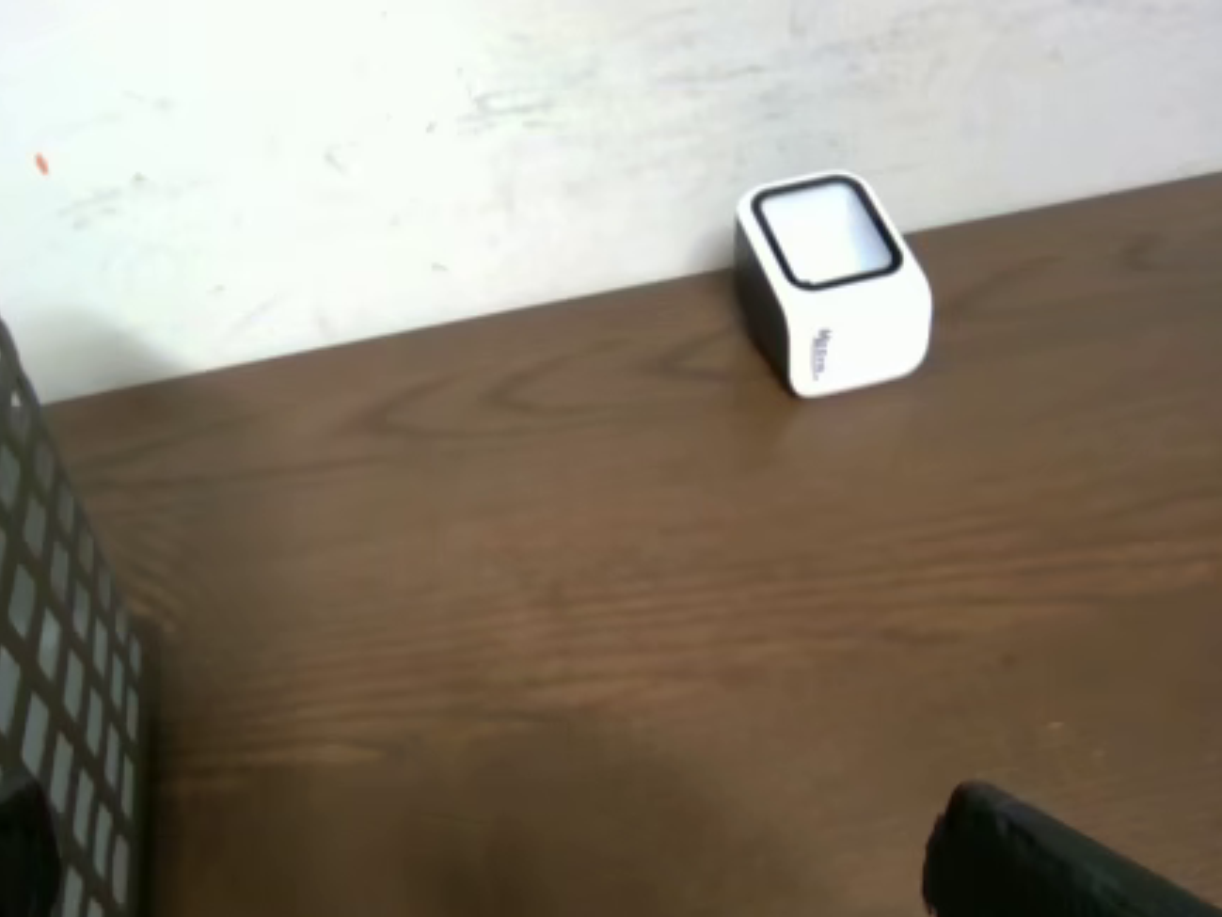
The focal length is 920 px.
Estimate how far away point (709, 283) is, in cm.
66.3
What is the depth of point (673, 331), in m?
0.630
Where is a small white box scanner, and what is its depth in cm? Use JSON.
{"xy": [831, 283], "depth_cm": 53.2}
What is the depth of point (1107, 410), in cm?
51.7
